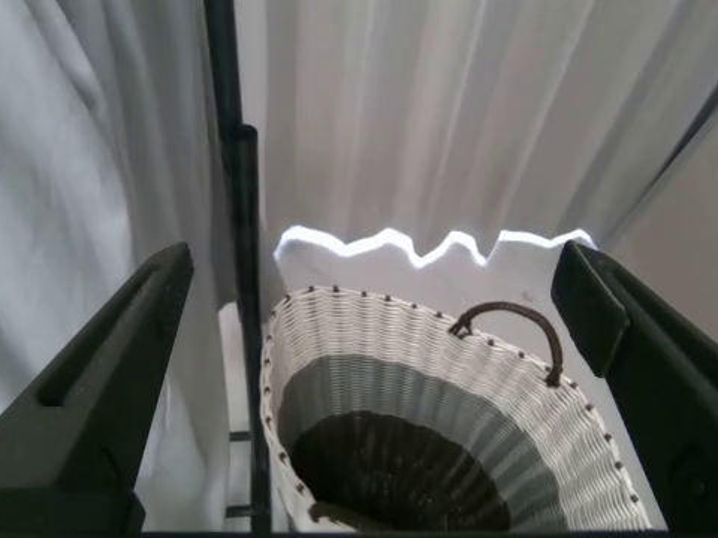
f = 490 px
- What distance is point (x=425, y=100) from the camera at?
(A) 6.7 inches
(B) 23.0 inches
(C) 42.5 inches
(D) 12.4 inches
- C
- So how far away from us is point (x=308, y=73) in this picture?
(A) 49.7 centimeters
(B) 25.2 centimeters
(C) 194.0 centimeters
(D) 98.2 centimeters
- D
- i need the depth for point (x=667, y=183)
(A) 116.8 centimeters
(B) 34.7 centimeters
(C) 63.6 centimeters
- A
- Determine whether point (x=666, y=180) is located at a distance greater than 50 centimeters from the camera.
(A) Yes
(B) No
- A
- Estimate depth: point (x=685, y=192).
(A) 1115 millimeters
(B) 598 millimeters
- A
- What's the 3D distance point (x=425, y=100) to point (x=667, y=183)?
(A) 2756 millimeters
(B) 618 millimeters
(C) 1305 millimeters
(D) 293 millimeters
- B
